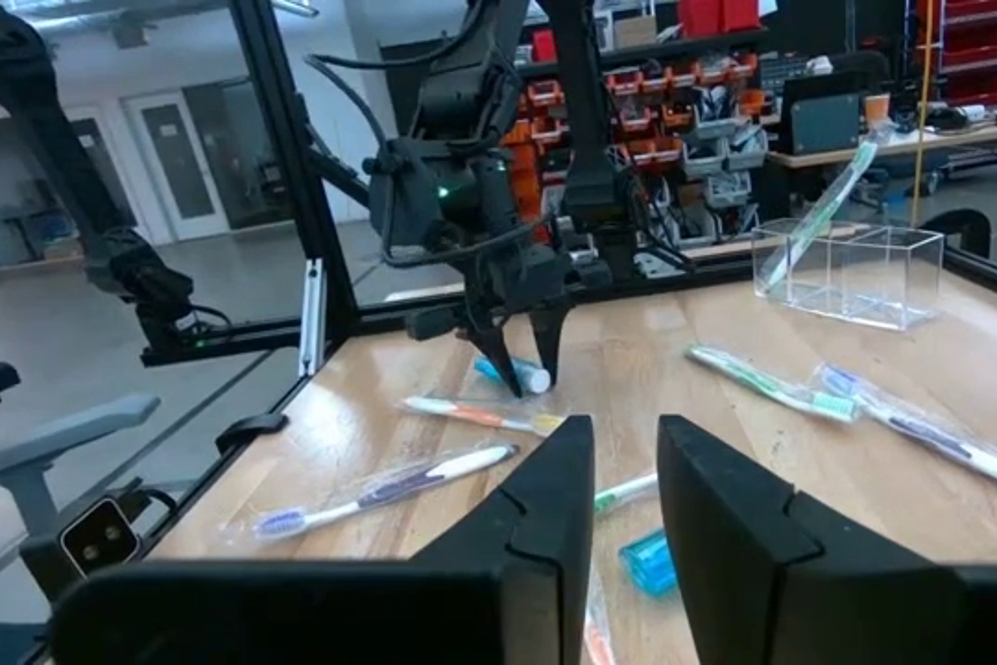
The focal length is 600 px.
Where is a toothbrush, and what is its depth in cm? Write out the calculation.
Pixel: (287, 523)
Edges: (255, 534), (518, 447)
Size in the image = √((518 − 255)² + (534 − 447)²) = 277 px
Actual size ≈ 18.5 cm
Distance = focal length × actual size / size in the image = 600 × 18.5 / 277 = 40.1 cm
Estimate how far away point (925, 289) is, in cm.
57.8
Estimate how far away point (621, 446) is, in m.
0.436
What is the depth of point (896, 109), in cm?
244.8
